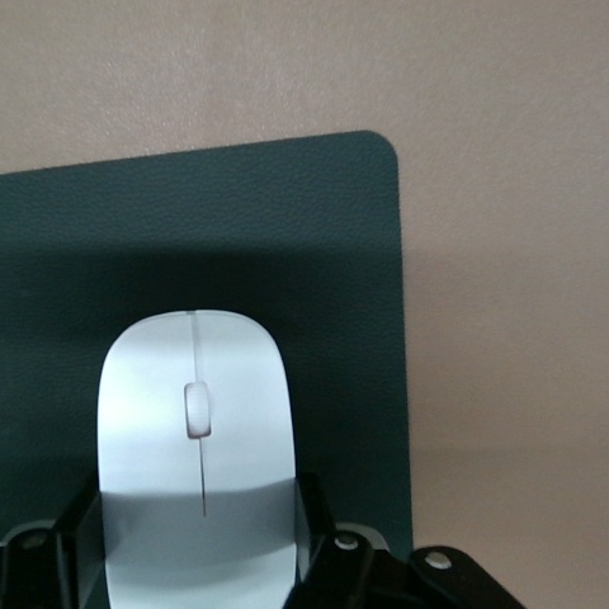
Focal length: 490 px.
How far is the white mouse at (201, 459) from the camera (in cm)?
14.3
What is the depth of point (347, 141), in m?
0.151
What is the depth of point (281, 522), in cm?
14.6
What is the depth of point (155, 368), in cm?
14.2
